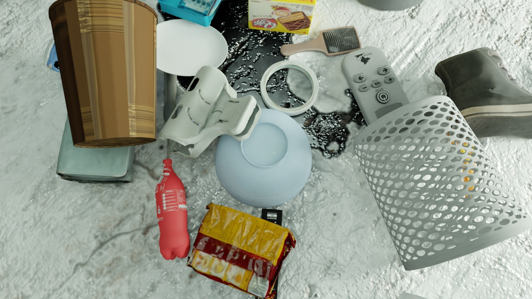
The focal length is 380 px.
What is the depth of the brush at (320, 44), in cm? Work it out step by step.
Edge pixels: (280, 51), (358, 37)
Real size parallel to the image plane ≈ 13.2 cm
Apparent size = √((358 - 280)² + (51 - 37)²) = 79 px
Distance = focal length × real size / apparent size = 380 × 13.2 / 79 = 63.5 cm
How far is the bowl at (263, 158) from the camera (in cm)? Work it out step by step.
Edge pixels: (263, 108), (263, 208)
Real size parallel to the image plane ≈ 14.3 cm
Apparent size = 208 - 108 = 100 px
Distance = focal length × real size / apparent size = 380 × 14.3 / 100 = 54.3 cm
